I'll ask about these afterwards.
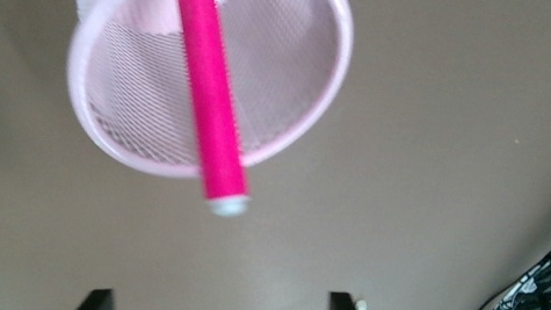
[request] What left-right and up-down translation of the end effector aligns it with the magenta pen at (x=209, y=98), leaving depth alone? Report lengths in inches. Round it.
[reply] left by 0 and up by 3
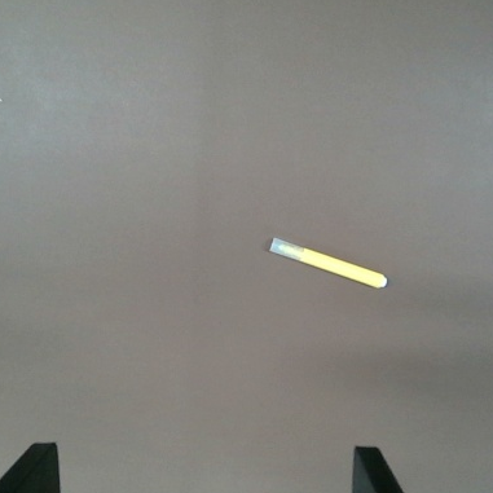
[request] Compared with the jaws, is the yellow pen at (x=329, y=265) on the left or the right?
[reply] right
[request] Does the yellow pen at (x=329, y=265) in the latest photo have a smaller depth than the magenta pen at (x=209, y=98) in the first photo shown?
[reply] no
